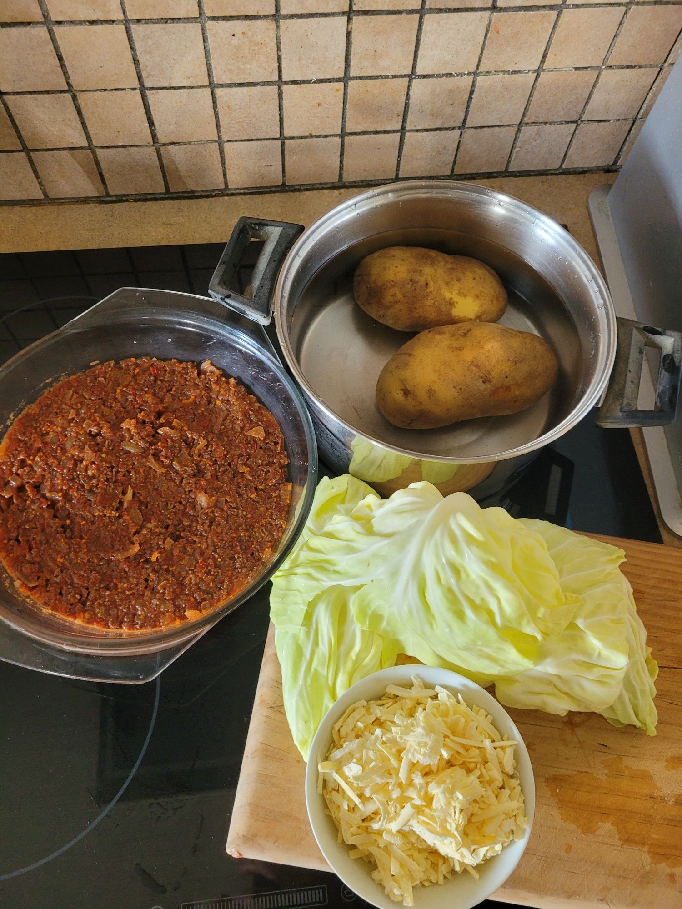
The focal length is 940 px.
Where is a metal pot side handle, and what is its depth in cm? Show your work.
Location: (261, 269)
Edges: (234, 309), (273, 221)
Span in pixels = sqrt((273 - 234)^2 + (309 - 221)^2) = 96 px
Real span: about 6.4 cm
Depth = focal length * real span / span in pixels = 940 * 6.4 / 96 = 62.7 cm
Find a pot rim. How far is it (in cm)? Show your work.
Location: (518, 212)
Edges: (286, 256), (614, 349)
Span in pixels = sqrt((614 - 286)^2 + (349 - 256)^2) = 341 px
Real span: about 22.7 cm
Depth = focal length * real span / span in pixels = 940 * 22.7 / 341 = 62.6 cm
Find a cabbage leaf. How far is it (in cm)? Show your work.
Location: (455, 605)
Edges: (273, 578), (644, 635)
Span in pixels = sqrt((644 - 273)^2 + (635 - 578)^2) = 375 px
Real span: about 22.1 cm
Depth = focal length * real span / span in pixels = 940 * 22.1 / 375 = 55.4 cm
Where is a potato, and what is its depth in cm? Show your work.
Location: (463, 374)
Edges: (376, 391), (554, 356)
Span in pixels = sqrt((554 - 376)^2 + (391 - 356)^2) = 181 px
Real span: about 12.2 cm
Depth = focal length * real span / span in pixels = 940 * 12.2 / 181 = 63.4 cm
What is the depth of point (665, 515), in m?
0.685
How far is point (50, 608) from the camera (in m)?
0.612
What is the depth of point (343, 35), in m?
0.678
